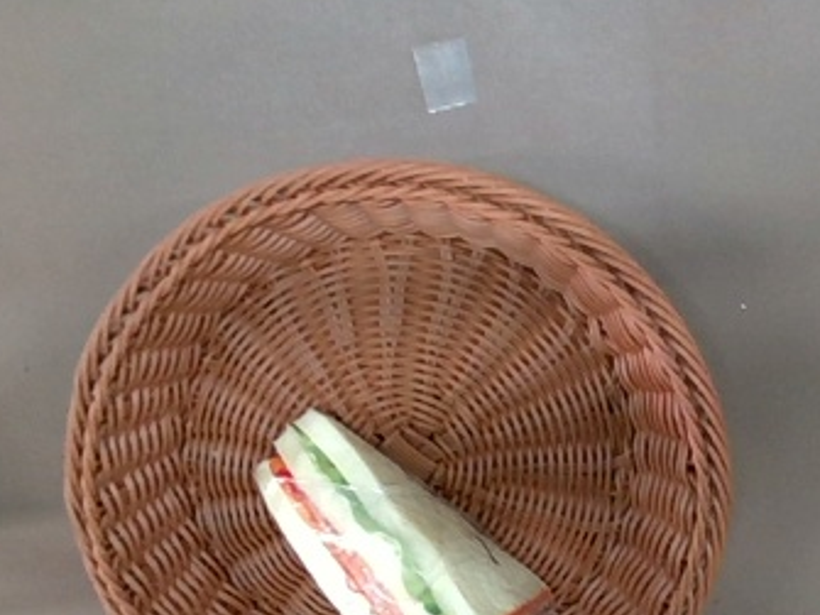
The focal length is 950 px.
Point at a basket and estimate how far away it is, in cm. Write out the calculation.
Pixel: (199, 430)
Edge pixels: (64, 472), (728, 472)
Apparent span = 728 - 64 = 664 px
True span ≈ 29.8 cm
Depth = focal length × true span / apparent span = 950 × 29.8 / 664 = 42.6 cm
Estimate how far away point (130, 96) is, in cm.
44.4
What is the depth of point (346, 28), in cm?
43.5
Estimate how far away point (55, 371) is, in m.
0.476
